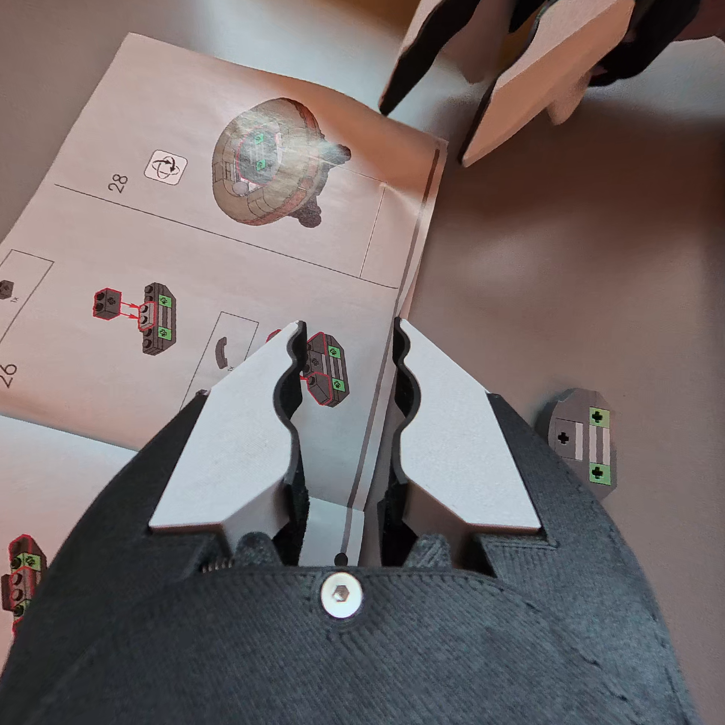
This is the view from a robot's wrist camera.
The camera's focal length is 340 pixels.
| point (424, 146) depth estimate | 7.4 inches. |
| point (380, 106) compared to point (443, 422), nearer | Point (443, 422). |
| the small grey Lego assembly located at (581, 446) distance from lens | 6.1 inches. |
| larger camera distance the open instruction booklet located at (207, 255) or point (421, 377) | The open instruction booklet located at (207, 255). |
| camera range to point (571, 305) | 7.2 inches. |
